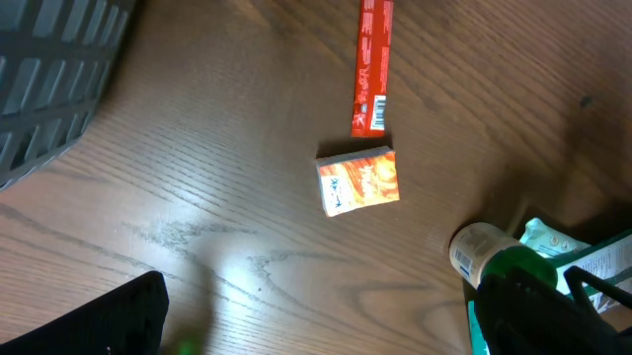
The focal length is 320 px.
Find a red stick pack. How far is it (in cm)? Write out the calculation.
Location: (367, 72)
Opposite edges: (357, 67), (387, 69)
Apparent span = sqrt((387 - 357)^2 + (69 - 67)^2) = 30 px
Actual span: about 2.8 cm
Distance from the camera = focal length * actual span / apparent span = 320 * 2.8 / 30 = 29.9 cm
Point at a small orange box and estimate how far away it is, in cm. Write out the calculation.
Location: (356, 174)
Opposite edges: (321, 188), (396, 174)
Apparent span = sqrt((396 - 321)^2 + (188 - 174)^2) = 76 px
Actual span: about 7.3 cm
Distance from the camera = focal length * actual span / apparent span = 320 * 7.3 / 76 = 30.7 cm
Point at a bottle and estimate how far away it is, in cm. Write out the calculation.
Location: (486, 252)
Opposite edges: (449, 256), (538, 255)
Apparent span = sqrt((538 - 449)^2 + (256 - 255)^2) = 89 px
Actual span: about 8.6 cm
Distance from the camera = focal length * actual span / apparent span = 320 * 8.6 / 89 = 30.9 cm
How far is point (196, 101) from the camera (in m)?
0.283
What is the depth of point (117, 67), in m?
0.265
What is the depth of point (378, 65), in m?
0.292
